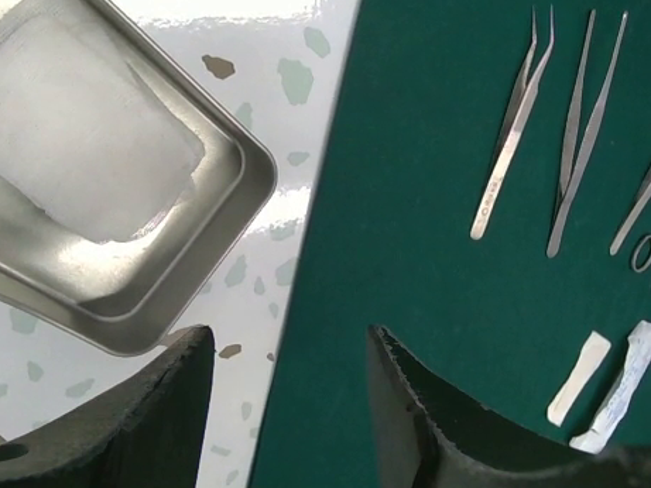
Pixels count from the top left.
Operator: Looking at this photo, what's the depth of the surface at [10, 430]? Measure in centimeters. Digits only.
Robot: 20.1
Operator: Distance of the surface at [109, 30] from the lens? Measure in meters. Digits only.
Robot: 0.179
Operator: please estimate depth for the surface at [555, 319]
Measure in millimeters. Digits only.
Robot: 359
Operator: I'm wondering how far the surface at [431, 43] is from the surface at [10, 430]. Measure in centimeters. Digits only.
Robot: 23.2
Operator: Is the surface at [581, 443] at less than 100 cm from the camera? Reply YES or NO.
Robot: YES
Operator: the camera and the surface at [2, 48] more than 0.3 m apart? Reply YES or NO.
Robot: NO
